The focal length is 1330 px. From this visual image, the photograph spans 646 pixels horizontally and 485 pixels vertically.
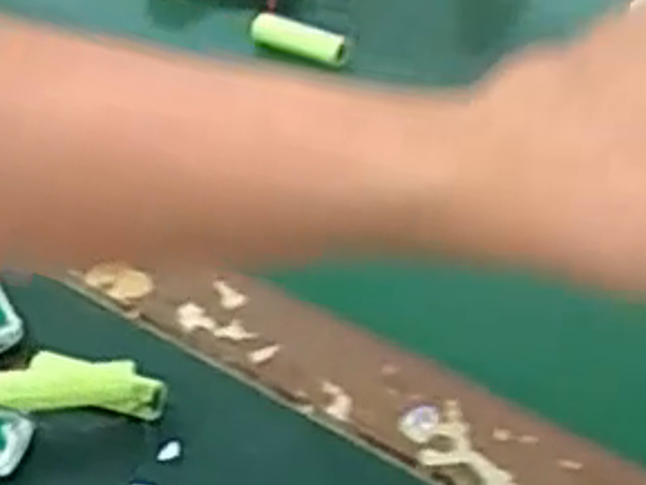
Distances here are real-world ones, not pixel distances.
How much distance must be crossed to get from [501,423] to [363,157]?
183 millimetres

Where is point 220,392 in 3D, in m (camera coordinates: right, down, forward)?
(-0.039, 0.057, 0.510)

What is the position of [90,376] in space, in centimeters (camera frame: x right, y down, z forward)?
(-8.6, 5.0, 49.6)

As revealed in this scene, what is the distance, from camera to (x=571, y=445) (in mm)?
465

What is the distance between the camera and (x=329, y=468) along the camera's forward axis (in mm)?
477

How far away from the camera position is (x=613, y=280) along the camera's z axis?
32.4cm

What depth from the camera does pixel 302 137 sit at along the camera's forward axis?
0.33 metres

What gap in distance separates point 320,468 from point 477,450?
5.6 cm

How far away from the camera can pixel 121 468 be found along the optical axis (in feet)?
1.58

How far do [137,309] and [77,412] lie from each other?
7.3cm

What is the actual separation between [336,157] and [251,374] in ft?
0.67

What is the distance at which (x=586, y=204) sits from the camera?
1.029ft

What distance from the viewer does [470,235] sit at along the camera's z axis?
0.33m

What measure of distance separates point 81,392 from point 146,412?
2.5cm

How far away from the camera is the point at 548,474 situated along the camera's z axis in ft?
1.52

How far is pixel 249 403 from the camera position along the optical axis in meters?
0.50

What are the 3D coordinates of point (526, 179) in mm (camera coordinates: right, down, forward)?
(49, -15, 322)
